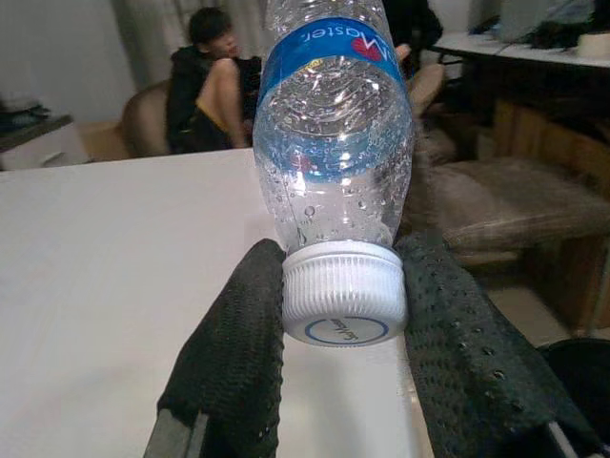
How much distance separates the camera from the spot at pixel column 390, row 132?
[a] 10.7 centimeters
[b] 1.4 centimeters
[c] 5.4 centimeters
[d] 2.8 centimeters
[a]

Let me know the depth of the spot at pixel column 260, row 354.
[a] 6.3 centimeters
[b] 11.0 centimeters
[a]

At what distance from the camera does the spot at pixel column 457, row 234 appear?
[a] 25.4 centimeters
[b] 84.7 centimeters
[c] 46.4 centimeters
[b]

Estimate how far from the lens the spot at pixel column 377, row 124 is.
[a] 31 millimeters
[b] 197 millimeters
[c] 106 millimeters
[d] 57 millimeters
[c]

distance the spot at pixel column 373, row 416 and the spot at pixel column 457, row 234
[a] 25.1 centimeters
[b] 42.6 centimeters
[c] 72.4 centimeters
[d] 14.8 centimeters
[c]

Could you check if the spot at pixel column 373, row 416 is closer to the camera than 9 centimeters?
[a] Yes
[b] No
[b]

